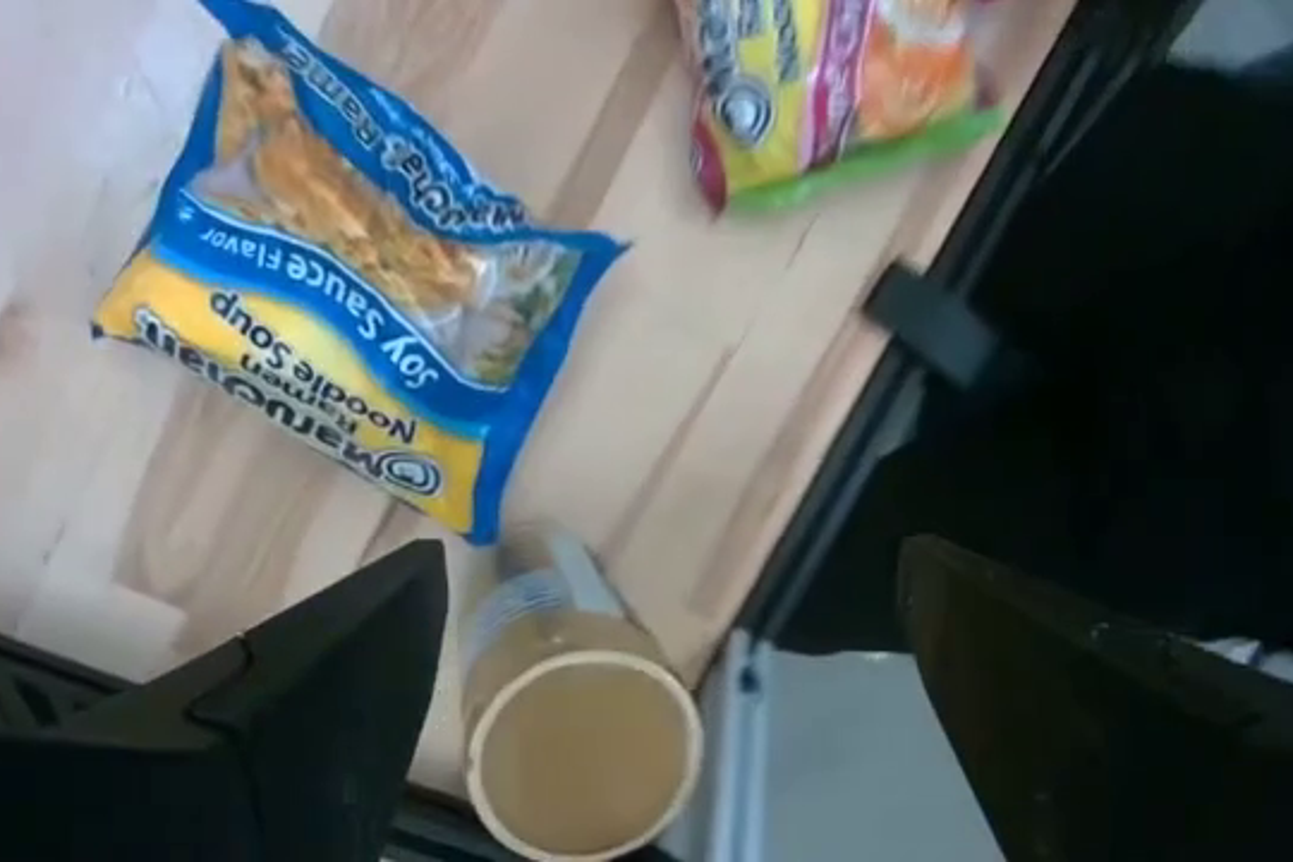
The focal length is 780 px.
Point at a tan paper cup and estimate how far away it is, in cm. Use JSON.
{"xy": [573, 755], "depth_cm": 19.7}
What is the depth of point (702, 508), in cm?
31.6
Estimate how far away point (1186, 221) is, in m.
0.330
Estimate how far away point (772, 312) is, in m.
0.306
